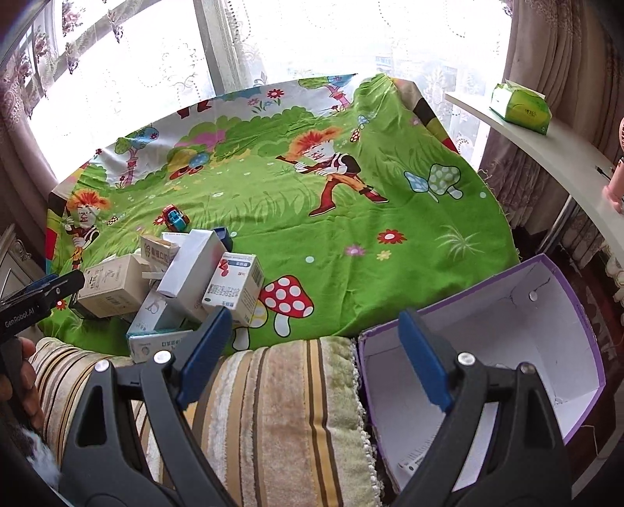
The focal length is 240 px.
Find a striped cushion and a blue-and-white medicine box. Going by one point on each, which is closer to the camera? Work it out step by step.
Striped cushion: at (281, 421), depth ≈ 11.7 cm
Blue-and-white medicine box: at (234, 287), depth ≈ 22.3 cm
Compare the depths: 11.7 < 22.3
Answer: striped cushion
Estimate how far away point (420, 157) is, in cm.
35.1
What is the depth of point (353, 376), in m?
0.176
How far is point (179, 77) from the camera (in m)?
0.484
